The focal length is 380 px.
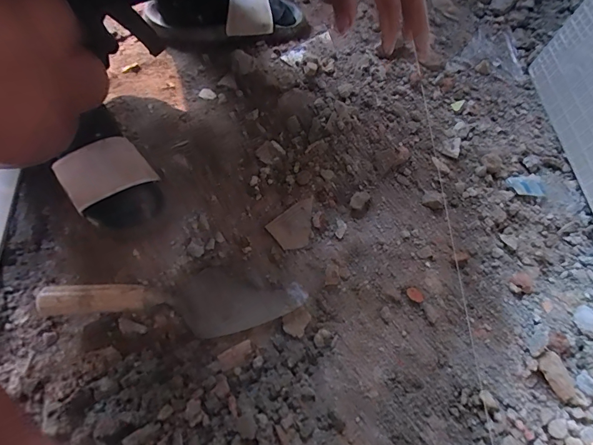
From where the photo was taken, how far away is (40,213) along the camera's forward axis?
0.56 meters

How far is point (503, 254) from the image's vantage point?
0.53 metres

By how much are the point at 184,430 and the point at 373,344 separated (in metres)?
0.25

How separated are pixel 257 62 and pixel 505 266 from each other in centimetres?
52.2

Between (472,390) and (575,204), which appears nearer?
(472,390)

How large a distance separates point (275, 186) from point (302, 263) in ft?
0.42

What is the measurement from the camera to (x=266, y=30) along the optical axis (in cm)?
66.2

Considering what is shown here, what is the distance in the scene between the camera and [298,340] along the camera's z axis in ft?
1.62

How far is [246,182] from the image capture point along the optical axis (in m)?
0.58

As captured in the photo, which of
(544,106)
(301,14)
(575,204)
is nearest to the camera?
(575,204)

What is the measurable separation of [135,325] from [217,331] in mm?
105

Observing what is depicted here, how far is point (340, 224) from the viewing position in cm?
55.6

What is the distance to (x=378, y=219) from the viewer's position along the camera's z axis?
0.56 m

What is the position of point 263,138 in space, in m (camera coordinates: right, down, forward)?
(-0.051, -0.135, 0.613)

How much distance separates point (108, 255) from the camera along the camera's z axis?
1.781 ft

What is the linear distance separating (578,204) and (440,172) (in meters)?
0.21

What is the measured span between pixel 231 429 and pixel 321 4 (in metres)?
0.72

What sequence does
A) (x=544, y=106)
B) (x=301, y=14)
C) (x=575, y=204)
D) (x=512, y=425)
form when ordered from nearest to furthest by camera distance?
1. (x=512, y=425)
2. (x=575, y=204)
3. (x=544, y=106)
4. (x=301, y=14)

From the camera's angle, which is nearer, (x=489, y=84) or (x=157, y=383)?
(x=157, y=383)

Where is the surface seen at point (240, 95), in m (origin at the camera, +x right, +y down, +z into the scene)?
(-0.094, -0.215, 0.653)

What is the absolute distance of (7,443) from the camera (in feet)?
0.86

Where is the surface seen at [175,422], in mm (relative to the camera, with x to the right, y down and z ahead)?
(-141, 237, 463)

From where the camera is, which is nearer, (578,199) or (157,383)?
(157,383)
